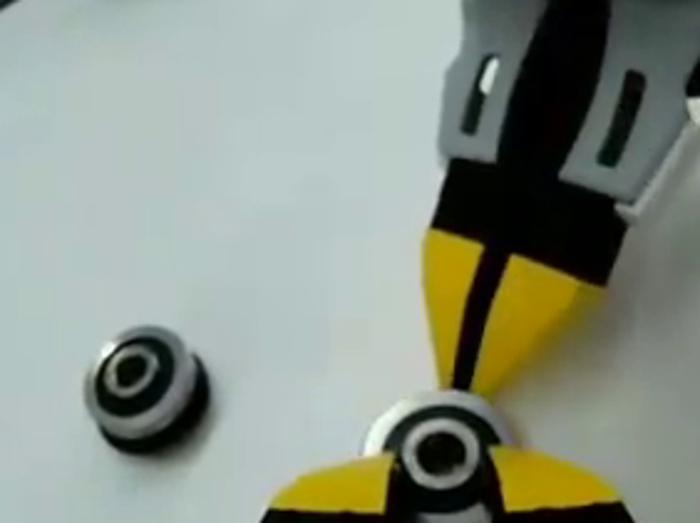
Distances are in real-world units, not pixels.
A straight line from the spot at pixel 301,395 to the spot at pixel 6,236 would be 21.4 centimeters long.
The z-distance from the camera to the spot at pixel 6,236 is 26.1 centimeters.
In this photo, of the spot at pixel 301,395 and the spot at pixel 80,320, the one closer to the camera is the spot at pixel 301,395.
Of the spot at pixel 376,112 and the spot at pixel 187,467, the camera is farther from the spot at pixel 376,112.
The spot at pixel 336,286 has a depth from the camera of 19.7 centimeters.
